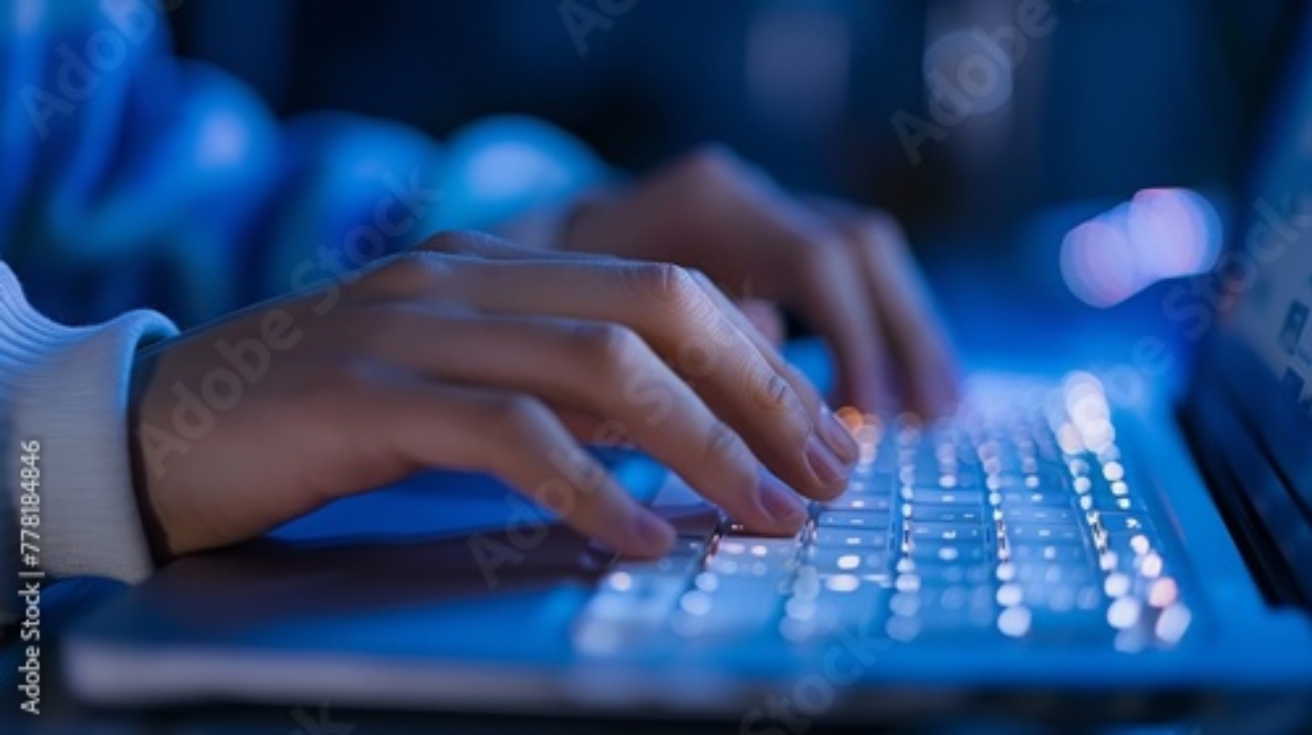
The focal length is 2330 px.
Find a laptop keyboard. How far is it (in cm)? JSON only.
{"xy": [932, 542], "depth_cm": 55.2}
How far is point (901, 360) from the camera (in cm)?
80.1
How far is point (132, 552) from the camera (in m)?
0.54
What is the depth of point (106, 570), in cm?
54.9
